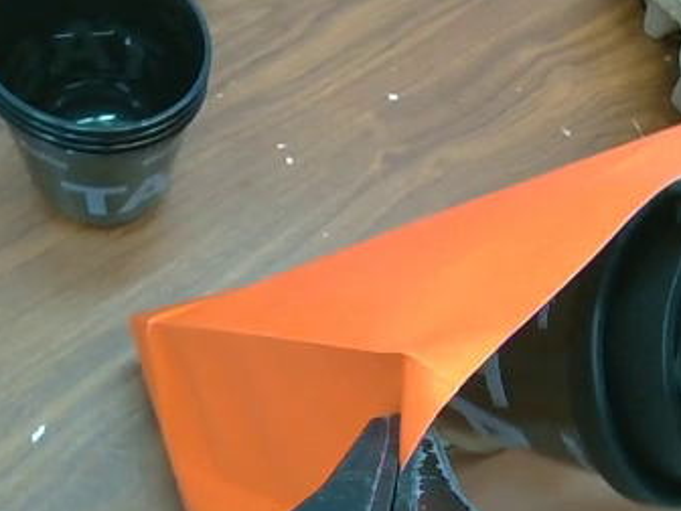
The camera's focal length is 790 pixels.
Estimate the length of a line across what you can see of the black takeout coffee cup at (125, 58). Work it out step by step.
True size ≈ 8.9 cm
Edges: (9, 126), (202, 14)
Apparent size = sqrt((202 - 9)^2 + (126 - 14)^2) = 223 px
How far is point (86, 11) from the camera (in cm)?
34.7
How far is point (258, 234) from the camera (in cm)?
42.5
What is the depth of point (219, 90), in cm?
44.9
